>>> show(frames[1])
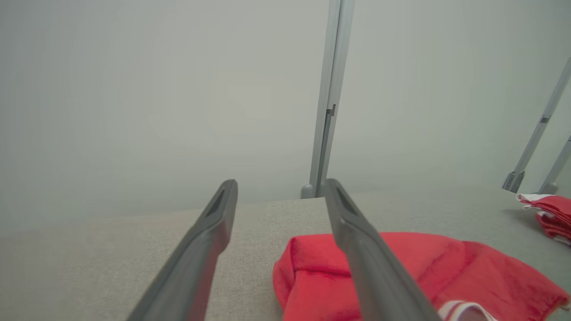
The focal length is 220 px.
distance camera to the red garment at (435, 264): 8.0 inches
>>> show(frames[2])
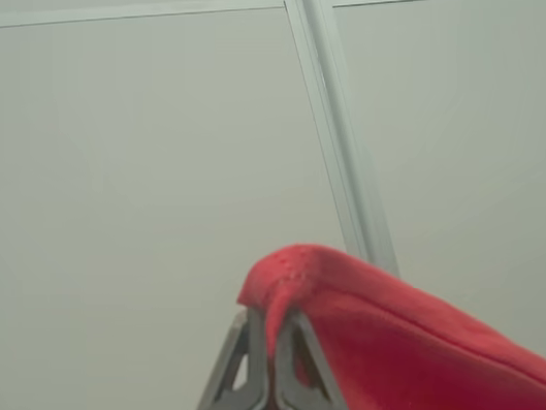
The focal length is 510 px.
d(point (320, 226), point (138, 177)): 9.9 inches
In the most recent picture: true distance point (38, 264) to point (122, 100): 9.6 inches
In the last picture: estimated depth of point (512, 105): 33.0 inches
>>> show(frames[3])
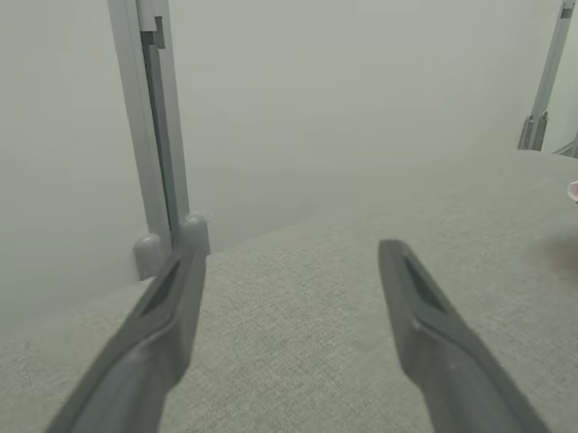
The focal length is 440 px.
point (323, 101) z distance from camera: 27.4 inches
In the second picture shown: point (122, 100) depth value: 27.8 inches
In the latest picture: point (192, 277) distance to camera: 3.5 inches
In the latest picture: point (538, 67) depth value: 41.7 inches
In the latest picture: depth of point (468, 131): 38.8 inches
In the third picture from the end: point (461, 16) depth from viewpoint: 24.4 inches
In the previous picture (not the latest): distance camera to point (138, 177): 26.7 inches
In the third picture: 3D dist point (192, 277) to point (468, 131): 40.0 inches
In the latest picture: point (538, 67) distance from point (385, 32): 22.6 inches
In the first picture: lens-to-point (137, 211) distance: 24.6 inches
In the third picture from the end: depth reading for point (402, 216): 15.0 inches
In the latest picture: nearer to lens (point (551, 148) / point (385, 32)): Point (385, 32)
